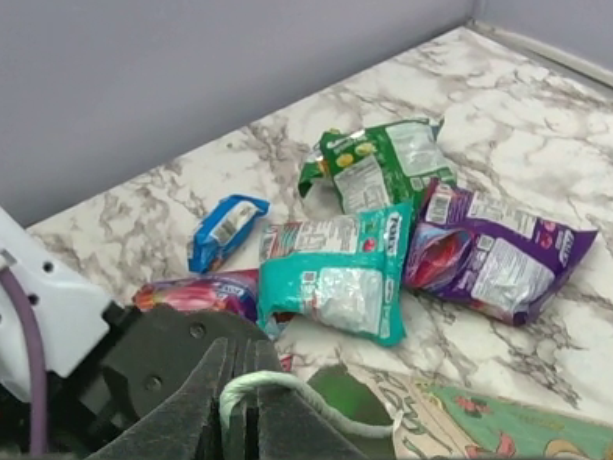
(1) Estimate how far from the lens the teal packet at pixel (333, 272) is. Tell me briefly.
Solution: 21.7 inches from the camera.
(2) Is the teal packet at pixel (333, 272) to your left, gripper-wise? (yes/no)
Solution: No.
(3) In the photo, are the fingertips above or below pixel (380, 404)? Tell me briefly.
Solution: The fingertips appear above pixel (380, 404) in the photo.
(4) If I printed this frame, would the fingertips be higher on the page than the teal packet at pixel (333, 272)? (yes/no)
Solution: No.
